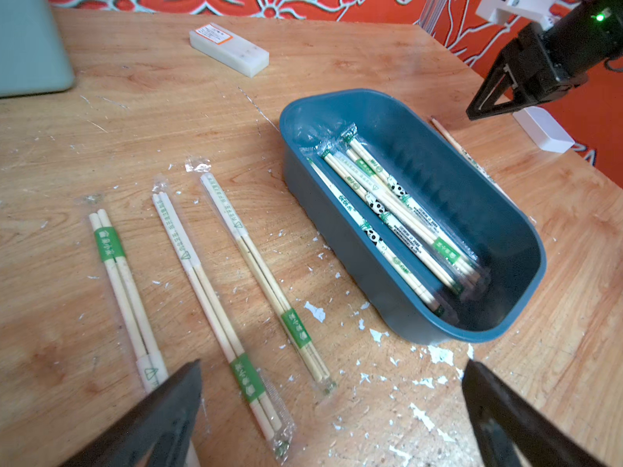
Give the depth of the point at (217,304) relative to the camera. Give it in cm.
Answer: 19.8
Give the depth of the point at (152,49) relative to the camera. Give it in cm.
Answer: 35.1
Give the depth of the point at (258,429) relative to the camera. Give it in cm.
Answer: 16.8
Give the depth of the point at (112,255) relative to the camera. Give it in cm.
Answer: 20.0
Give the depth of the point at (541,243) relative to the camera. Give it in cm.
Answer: 21.6
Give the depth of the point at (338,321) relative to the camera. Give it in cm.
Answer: 21.4
